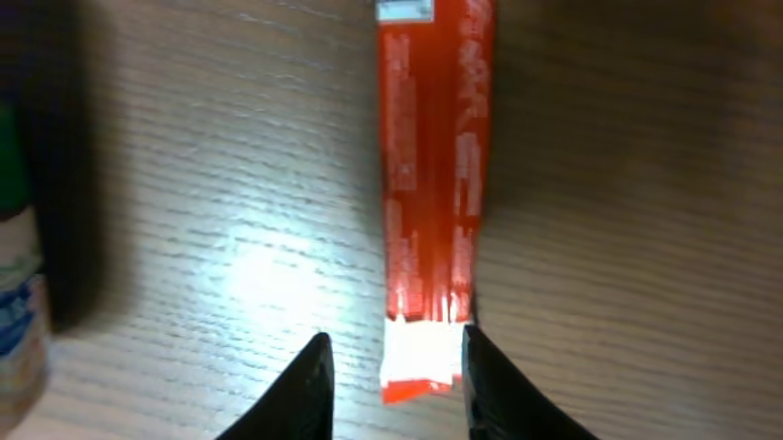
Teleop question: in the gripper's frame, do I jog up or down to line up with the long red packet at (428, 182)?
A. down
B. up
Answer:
B.
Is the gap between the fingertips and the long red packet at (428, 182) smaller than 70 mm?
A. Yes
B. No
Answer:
A.
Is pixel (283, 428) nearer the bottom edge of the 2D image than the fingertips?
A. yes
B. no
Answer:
A.
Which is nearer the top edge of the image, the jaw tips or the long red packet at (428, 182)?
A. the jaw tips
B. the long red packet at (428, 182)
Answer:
B.
